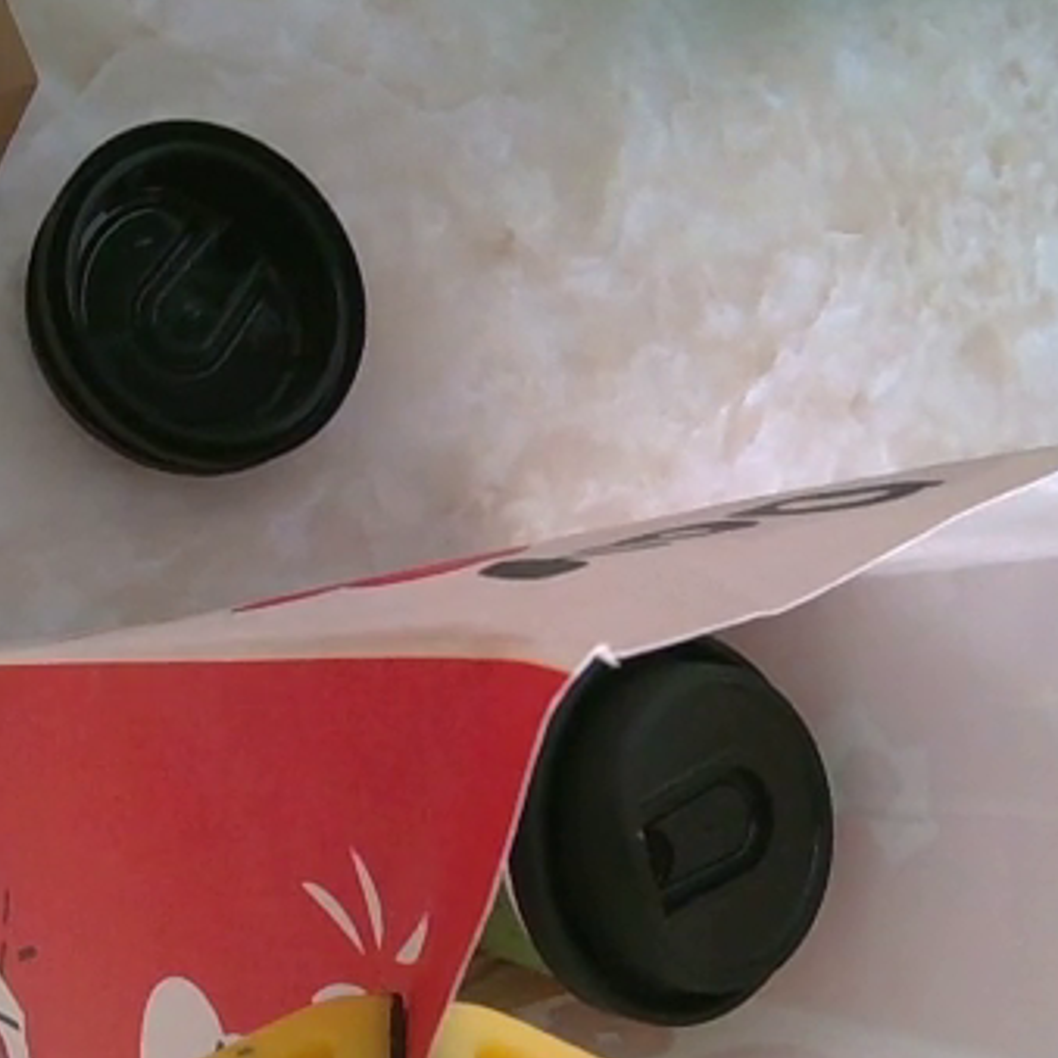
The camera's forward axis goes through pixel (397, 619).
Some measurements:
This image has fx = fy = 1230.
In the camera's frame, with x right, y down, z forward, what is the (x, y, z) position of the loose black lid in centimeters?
(-5.5, -8.9, 33.3)

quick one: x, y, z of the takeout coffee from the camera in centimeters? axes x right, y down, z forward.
(5.7, 4.4, 25.7)

